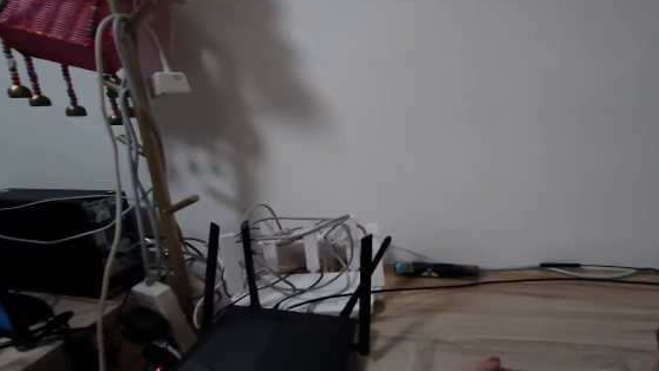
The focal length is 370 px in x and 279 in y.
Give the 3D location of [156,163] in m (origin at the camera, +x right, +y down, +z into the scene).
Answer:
(-0.292, -0.056, 0.675)

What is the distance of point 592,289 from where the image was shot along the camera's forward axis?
641 mm

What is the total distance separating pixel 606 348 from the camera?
1.622 feet

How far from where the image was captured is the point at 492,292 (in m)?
0.657

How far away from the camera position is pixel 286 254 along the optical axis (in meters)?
0.794

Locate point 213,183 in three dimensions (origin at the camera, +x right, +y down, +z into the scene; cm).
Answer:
(-24.2, -1.3, 83.2)

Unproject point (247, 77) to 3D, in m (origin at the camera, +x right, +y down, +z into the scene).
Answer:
(-0.156, -0.279, 0.713)

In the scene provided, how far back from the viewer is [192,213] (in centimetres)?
85.9

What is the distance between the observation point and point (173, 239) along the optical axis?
732 mm

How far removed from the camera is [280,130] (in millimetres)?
753

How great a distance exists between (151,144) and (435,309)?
59.7 cm

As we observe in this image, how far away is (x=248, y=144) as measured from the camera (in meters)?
0.775

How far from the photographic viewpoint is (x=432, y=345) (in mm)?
544
